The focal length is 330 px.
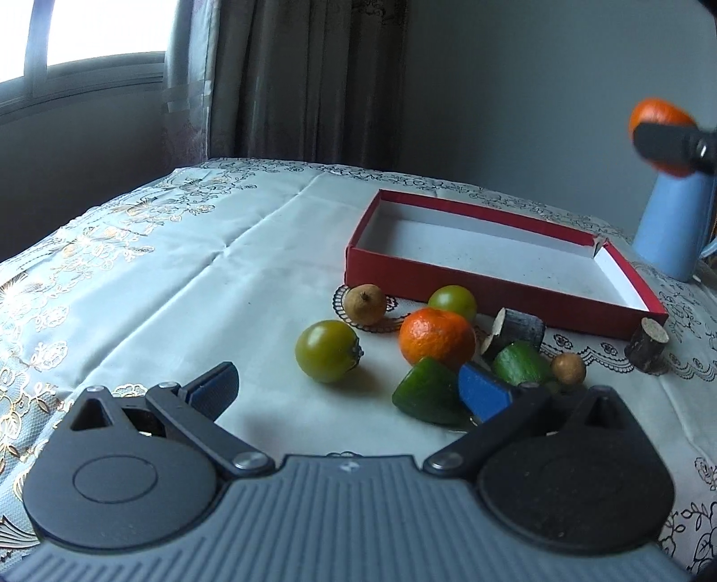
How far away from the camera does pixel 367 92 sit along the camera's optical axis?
1101 mm

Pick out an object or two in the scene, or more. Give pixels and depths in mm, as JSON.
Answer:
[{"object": "red tray", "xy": [448, 276], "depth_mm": 235}]

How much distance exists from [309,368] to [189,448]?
4.36 inches

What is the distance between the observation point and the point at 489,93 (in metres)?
1.016

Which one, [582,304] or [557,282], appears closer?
[582,304]

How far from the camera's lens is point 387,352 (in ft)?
0.678

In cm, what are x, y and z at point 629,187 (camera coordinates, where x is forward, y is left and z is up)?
(83.3, -98.8, 34.4)

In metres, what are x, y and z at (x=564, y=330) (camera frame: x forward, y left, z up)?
(0.239, -0.181, -0.039)

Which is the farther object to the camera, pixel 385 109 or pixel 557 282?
pixel 385 109

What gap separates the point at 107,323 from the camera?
194 millimetres

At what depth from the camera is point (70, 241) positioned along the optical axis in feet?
0.962

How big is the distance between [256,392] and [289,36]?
90.0 centimetres

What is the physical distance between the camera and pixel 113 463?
0.163 feet

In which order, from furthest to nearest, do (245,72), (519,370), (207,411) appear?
(245,72), (519,370), (207,411)

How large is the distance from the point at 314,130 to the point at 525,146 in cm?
75.5

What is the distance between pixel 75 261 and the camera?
258 millimetres

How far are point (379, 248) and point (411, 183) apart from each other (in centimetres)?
30.5

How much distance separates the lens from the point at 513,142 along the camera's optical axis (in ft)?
3.424
